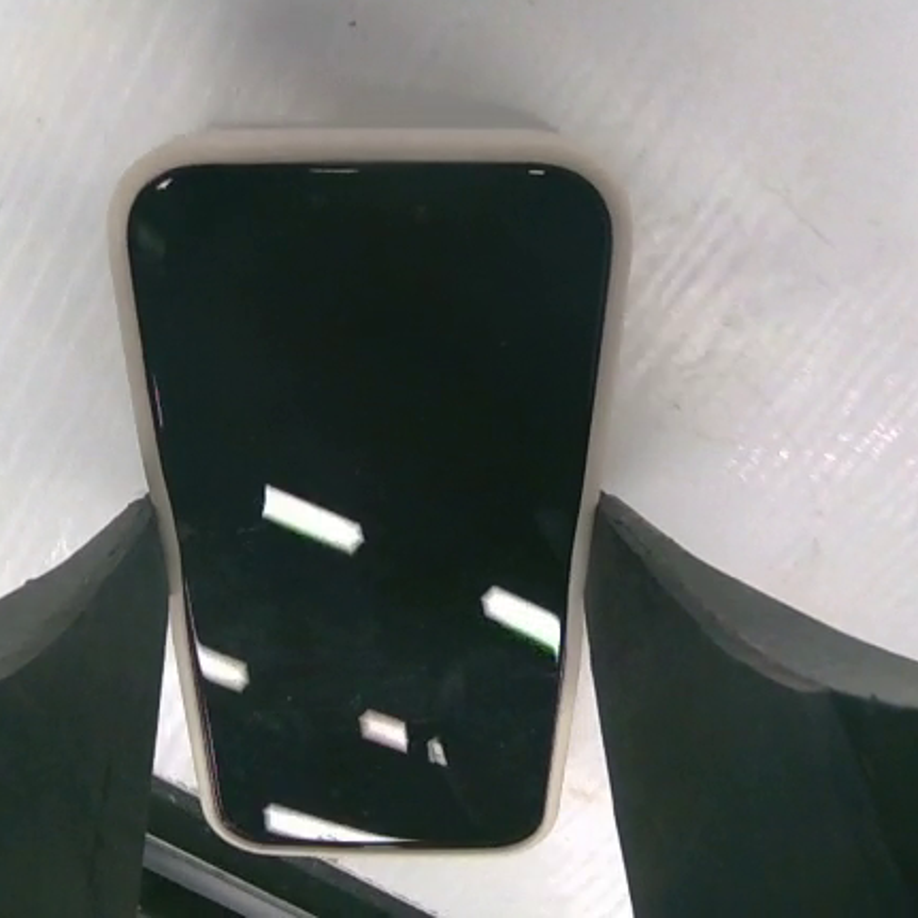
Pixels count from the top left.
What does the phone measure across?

3.1 in

